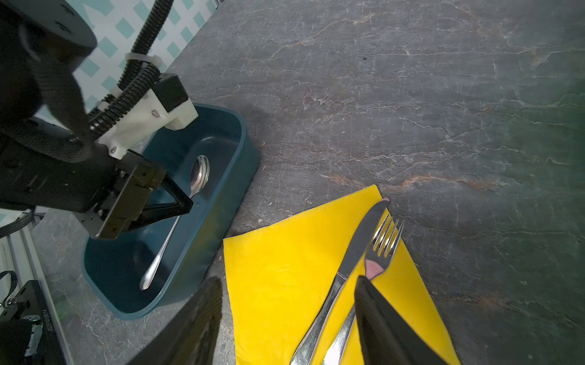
Q: If a marble started at the fork at (381,252) and rolled straight toward the right edge of the photo, would it cross the photo's centre line?
A: no
Q: On a round trip from its current spot to the spoon at (200,170) and back, does the gripper's outbound leg head left in the camera view?
A: yes
Q: Tap the knife at (350,257) on its side nearest the spoon at (200,170). Does it scoot left or right as the camera sees it?
A: right
Q: Someone directly behind the camera, looking where it looks, wants to face the fork at (381,252). Should they turn right or left?
A: right
